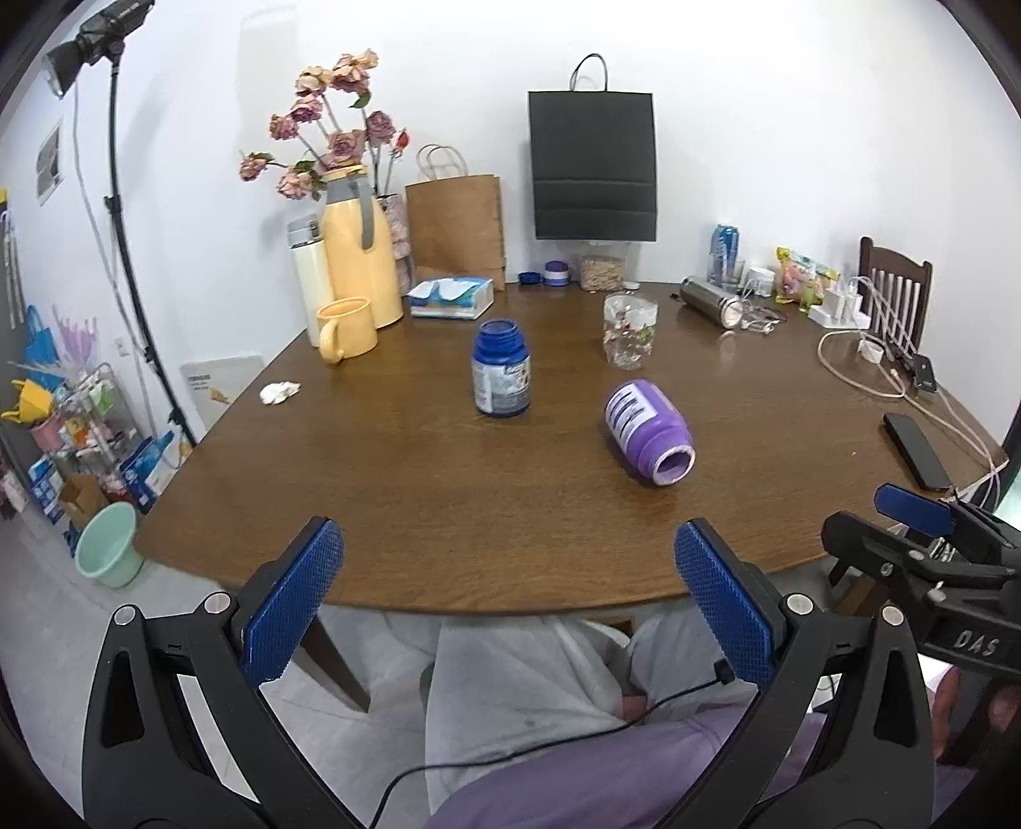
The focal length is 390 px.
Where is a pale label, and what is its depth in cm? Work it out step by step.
Location: (501, 377)
Opposite edges: (474, 388), (529, 385)
Size in pixels = sqrt((529 - 474)^2 + (388 - 385)^2) = 55 px
True size: about 5.9 cm
Distance from the camera = focal length * true size / size in pixels = 390 * 5.9 / 55 = 41.8 cm
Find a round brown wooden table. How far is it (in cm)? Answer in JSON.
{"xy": [447, 511], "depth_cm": 32.5}
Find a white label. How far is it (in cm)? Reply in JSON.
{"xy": [632, 411], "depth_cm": 33.9}
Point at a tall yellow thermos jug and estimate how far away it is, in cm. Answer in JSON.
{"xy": [359, 256], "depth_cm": 59.9}
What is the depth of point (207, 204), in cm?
74.8
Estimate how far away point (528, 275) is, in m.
0.861
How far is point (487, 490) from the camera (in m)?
0.345
